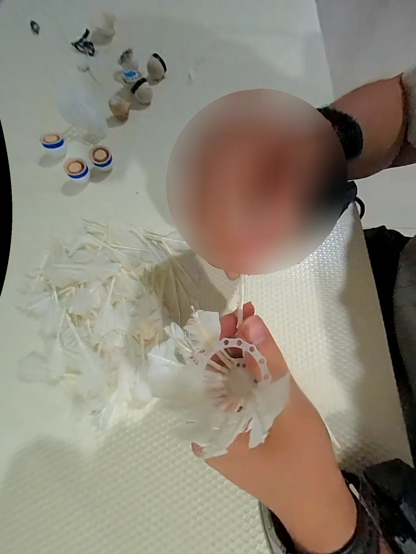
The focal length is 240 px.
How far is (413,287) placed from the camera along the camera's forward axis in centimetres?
30.1

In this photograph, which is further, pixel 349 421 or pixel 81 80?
pixel 81 80

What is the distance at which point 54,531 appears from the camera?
19.4cm

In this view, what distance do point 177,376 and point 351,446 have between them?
0.544 ft

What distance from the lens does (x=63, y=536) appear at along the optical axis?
193 millimetres

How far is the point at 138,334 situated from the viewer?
0.774 ft

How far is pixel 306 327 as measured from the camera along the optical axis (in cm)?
24.8

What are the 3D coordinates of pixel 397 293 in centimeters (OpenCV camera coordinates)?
(26.8, 2.4, 33.7)

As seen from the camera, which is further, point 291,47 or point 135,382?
point 291,47

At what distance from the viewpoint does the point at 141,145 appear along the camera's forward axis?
1.130 ft

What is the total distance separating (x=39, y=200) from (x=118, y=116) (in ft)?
0.535

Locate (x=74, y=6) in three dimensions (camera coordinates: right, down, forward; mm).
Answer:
(-225, -453, 399)

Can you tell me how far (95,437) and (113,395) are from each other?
3.9 centimetres

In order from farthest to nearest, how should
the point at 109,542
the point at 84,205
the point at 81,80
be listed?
the point at 81,80 > the point at 84,205 > the point at 109,542

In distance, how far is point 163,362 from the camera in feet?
0.749

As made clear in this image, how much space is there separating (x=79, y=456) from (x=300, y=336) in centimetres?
23.5

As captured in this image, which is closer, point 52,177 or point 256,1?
point 52,177

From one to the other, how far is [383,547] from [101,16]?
70.9 cm

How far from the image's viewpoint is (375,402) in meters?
0.224

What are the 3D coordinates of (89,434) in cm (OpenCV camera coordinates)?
(-10.8, 14.3, 21.7)

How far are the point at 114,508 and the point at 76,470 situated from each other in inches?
1.78

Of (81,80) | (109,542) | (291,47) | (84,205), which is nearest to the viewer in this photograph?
(109,542)

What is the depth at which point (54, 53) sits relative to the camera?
0.412 meters
